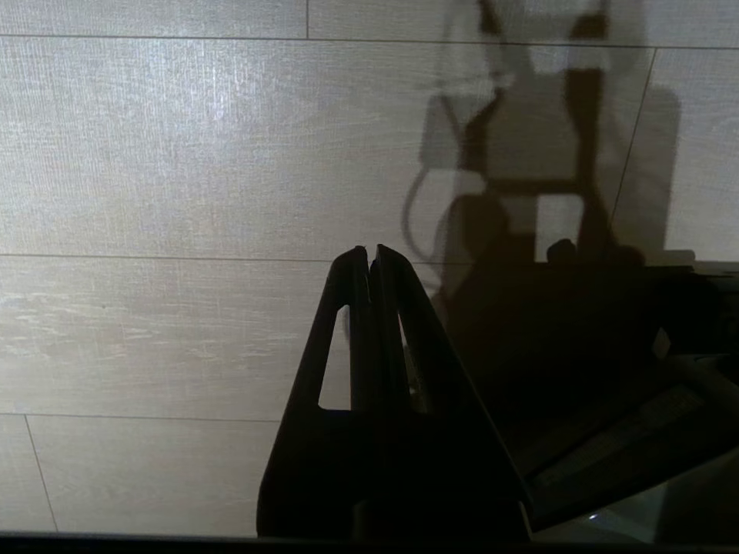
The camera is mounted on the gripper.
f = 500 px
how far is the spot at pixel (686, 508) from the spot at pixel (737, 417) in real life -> 6.1 cm
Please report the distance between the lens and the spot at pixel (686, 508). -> 30.3 cm
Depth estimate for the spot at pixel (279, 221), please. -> 46.7 cm
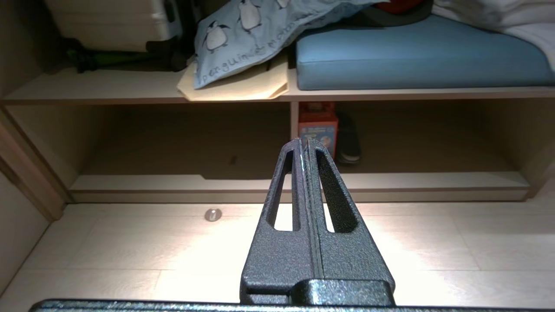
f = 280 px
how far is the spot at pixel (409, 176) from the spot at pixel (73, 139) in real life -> 119.2 cm
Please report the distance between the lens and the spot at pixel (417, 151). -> 107.4 cm
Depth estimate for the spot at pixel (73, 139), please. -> 100.0 cm
